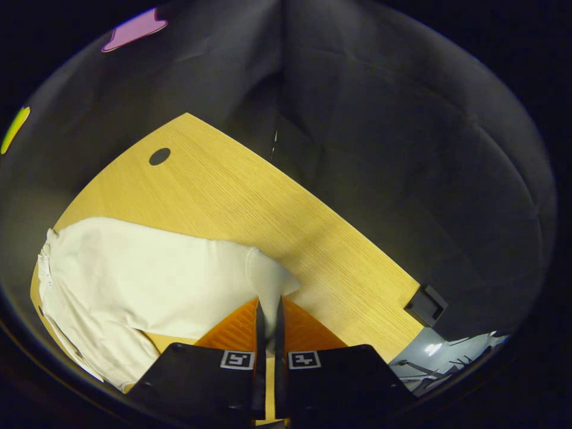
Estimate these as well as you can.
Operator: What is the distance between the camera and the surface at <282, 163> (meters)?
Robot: 0.903
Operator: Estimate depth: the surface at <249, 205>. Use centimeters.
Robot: 28.9
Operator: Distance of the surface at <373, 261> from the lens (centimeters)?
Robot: 24.7
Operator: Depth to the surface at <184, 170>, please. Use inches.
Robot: 12.9
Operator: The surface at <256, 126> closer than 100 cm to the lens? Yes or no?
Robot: yes
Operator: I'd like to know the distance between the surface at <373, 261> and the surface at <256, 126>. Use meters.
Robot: 0.674
